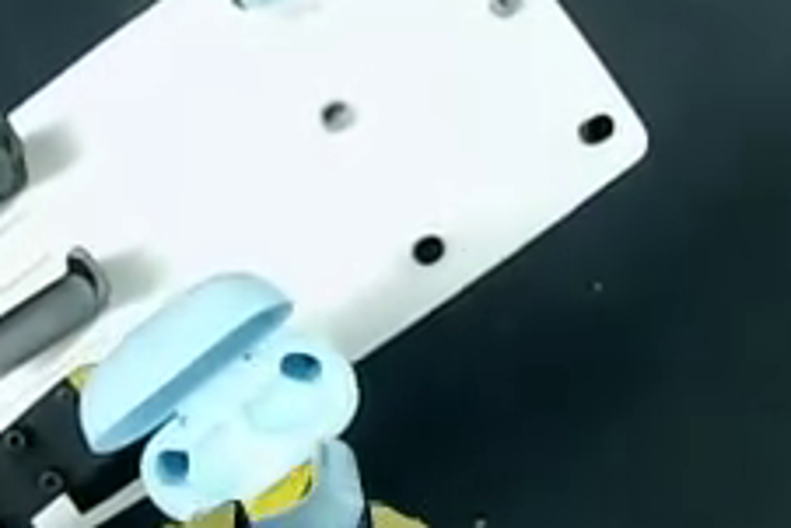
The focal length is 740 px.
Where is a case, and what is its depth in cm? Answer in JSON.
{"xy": [215, 389], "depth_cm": 14.4}
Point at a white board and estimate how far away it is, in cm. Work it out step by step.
Position in the image: (397, 103)
Endpoints: (129, 24), (360, 354)
Apparent size = sqrt((360 - 129)^2 + (354 - 24)^2) = 403 px
Real size: about 15.8 cm
Distance from the camera = focal length * real size / apparent size = 740 * 15.8 / 403 = 29.0 cm
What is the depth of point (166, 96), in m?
0.280
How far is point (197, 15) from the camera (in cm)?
27.9
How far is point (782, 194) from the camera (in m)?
0.272
